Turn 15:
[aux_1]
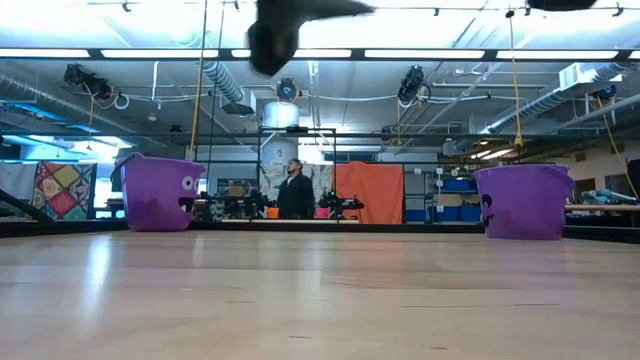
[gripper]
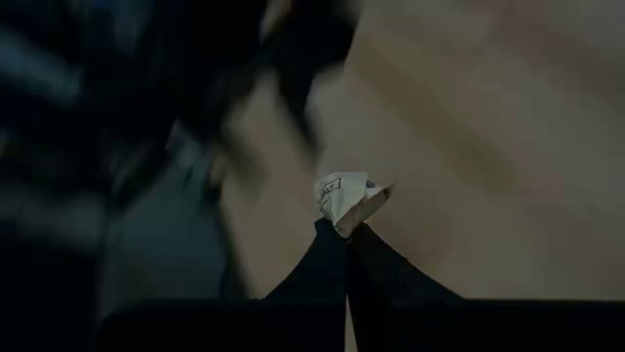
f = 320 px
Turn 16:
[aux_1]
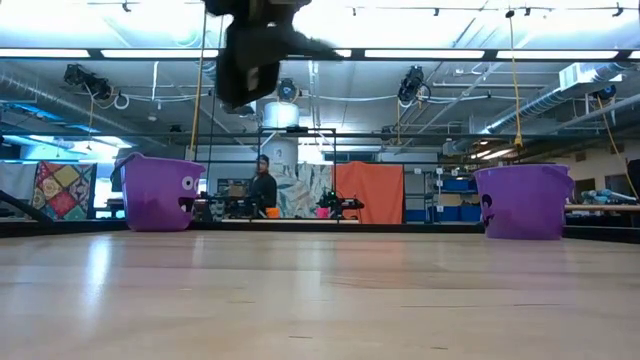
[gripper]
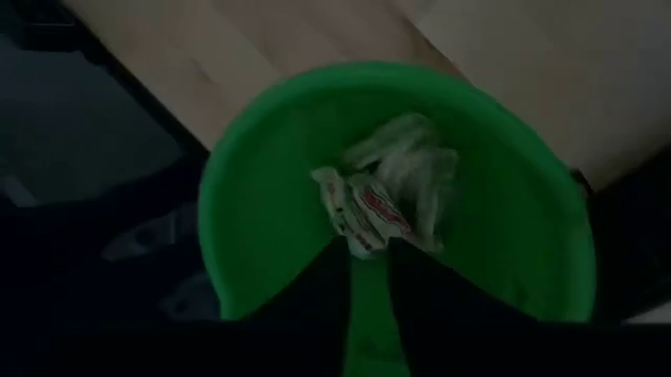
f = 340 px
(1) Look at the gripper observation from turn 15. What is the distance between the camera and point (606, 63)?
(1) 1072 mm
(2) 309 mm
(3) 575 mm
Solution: 2
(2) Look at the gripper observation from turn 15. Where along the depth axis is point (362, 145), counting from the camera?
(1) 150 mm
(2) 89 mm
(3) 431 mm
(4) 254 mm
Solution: 3
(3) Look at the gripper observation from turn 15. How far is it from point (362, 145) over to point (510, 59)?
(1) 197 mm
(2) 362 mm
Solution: 1
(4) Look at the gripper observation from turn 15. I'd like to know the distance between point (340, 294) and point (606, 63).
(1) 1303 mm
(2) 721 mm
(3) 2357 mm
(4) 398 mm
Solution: 4
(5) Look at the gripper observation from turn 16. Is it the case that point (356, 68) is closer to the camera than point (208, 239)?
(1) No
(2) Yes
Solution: 2
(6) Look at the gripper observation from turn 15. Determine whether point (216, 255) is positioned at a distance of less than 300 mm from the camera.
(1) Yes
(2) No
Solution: 2
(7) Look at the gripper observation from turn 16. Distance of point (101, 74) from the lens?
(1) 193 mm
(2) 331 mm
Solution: 2
